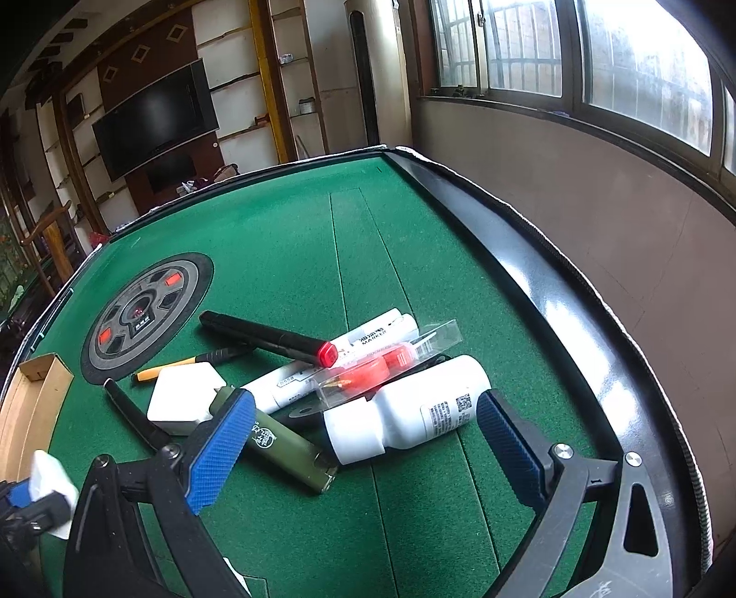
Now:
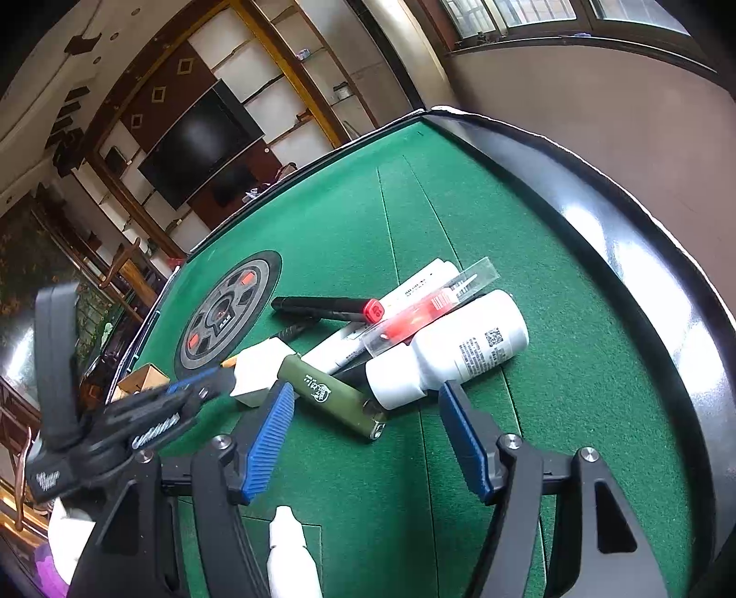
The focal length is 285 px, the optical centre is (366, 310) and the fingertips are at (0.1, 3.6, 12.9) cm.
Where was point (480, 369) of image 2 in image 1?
[444, 430]
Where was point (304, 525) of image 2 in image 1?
[246, 577]
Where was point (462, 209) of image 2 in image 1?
[418, 259]
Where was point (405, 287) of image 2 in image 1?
[360, 333]
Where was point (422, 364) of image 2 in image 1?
[389, 421]
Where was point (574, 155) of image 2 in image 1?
[538, 230]
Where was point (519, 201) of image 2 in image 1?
[476, 263]
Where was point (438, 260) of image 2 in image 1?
[396, 310]
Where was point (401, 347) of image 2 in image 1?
[363, 400]
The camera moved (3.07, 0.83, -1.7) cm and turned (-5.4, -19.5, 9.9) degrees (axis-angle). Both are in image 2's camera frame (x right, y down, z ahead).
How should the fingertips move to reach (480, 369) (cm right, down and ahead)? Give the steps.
In image 1: (444, 430)
Lens distortion: small
Corrected for the turn = (444, 430) rotated by (5.4, 19.5, -9.9) degrees = (580, 392)
Parallax in x = 580 - 480 = 100 px
Pixels from centre = 580 - 366 = 214 px
Depth = (focal length * move right - pixels from centre * move ahead) / parallax = (285 * 3.07 - 214 * (-1.7)) / 100 = (874.95 - (-363.8)) / 100 = 1238.75 / 100 = 12.4 cm
Right of the camera ≈ 5.4 cm
Down from the camera ≈ 2.8 cm
From the fingertips = (right, down, depth) - fingertips = (5.4, 2.8, 12.4) - (0.1, 3.6, 12.9) = (5.3, -0.8, -0.5) cm
If I closed now, would that point be between the fingertips? no
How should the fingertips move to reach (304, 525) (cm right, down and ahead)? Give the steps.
In image 1: (246, 577)
Lens distortion: too large to triangulate
Depth by eye ≈ 12.6 cm
Right of the camera ≈ -3.6 cm
Down from the camera ≈ 12.4 cm
From the fingertips = (right, down, depth) - fingertips = (-3.6, 12.4, 12.6) - (0.1, 3.6, 12.9) = (-3.7, 8.8, -0.3) cm
If I closed now, would that point be between the fingertips? no
